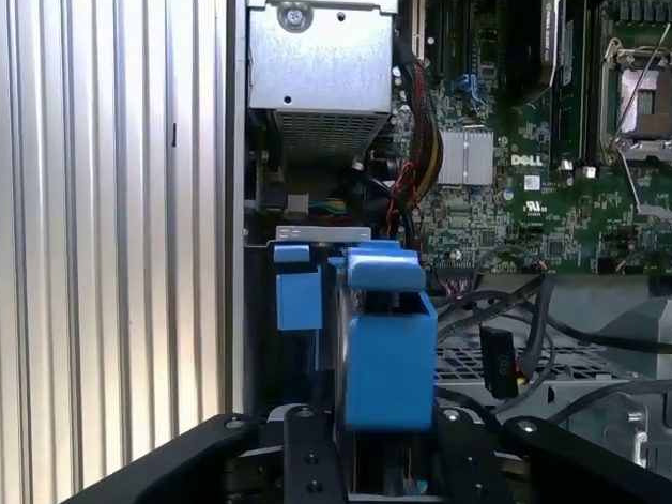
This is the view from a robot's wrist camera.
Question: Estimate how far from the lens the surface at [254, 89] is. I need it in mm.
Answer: 182 mm

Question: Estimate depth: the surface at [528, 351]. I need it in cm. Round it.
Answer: 16 cm

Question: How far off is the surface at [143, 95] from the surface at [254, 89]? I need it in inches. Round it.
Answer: 8 in

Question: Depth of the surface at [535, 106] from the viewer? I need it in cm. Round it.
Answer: 34 cm

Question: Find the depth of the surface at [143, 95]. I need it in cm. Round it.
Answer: 33 cm

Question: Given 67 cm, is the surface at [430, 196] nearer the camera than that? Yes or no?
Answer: yes

